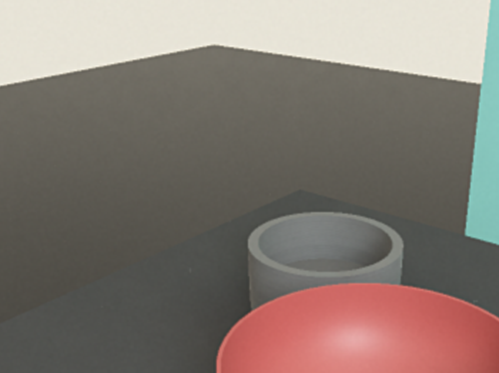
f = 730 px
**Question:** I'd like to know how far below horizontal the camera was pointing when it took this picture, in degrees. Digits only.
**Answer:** 20

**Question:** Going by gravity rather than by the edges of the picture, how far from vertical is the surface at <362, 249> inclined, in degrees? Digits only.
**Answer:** 1

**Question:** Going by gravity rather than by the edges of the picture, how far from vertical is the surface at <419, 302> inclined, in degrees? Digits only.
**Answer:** 3

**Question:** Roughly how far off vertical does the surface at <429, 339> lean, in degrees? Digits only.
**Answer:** 24

